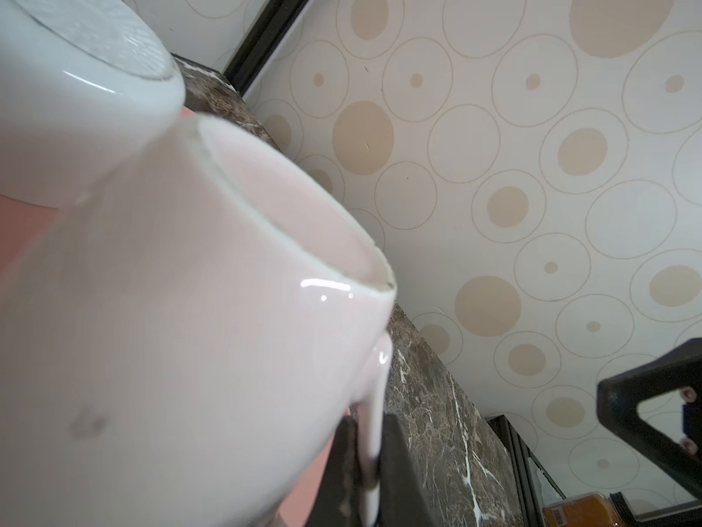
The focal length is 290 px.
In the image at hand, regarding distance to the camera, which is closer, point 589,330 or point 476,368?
point 589,330

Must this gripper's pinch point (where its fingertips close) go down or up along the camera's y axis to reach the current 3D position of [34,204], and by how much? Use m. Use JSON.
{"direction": "up", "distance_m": 0.081}

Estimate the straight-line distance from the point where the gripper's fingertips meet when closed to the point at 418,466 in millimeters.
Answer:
237

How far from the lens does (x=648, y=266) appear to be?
0.395 metres

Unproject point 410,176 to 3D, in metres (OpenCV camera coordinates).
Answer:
(0.098, -0.131, 0.472)

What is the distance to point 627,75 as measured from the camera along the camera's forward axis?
0.351 meters

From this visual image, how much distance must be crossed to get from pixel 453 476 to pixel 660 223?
414 millimetres

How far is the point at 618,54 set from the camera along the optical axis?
0.349 m

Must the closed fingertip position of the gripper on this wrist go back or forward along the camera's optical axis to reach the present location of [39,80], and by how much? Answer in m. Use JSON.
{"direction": "forward", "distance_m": 0.030}

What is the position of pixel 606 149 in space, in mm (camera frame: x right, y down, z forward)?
(344, -143, 377)

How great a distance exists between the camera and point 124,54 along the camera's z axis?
14.8 centimetres

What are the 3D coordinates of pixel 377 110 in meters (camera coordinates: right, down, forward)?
(0.042, -0.224, 0.462)

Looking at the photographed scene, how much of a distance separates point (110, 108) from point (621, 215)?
54.9 centimetres

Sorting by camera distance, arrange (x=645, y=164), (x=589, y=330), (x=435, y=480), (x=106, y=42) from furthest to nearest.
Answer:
(x=589, y=330) → (x=645, y=164) → (x=435, y=480) → (x=106, y=42)

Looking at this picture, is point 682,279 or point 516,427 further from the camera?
point 516,427

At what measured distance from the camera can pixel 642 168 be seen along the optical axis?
1.211 ft

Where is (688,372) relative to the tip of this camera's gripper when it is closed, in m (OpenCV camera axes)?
(0.132, -0.010, 0.018)

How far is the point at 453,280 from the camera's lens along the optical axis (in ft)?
1.624

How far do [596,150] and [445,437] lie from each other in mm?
404

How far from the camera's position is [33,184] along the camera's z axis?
158 millimetres

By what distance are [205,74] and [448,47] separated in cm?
33.5

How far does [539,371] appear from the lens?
48.7 cm

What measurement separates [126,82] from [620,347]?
2.074 ft

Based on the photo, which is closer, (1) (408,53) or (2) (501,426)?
(1) (408,53)

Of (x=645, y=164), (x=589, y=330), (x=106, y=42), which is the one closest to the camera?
(x=106, y=42)

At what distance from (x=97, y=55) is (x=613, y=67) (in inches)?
20.26

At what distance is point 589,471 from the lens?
505 mm
